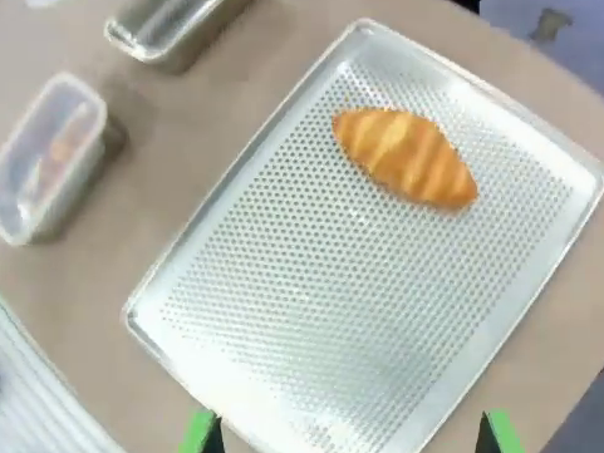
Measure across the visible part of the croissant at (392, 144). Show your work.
Physical span ≈ 14.5 cm
Opposite edges: (341, 112), (476, 197)
Span in pixels = sqrt((476 - 341)^2 + (197 - 112)^2) = 160 px
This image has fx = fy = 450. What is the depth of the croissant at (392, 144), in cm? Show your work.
Depth = focal length * physical span / span in pixels = 450 * 14.5 / 160 = 40.8 cm
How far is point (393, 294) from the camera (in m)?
0.41
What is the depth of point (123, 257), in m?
0.45
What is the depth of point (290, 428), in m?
0.41
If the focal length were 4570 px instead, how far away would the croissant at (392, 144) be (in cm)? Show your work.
Depth = focal length * physical span / span in pixels = 4570 * 14.5 / 160 = 414.2 cm
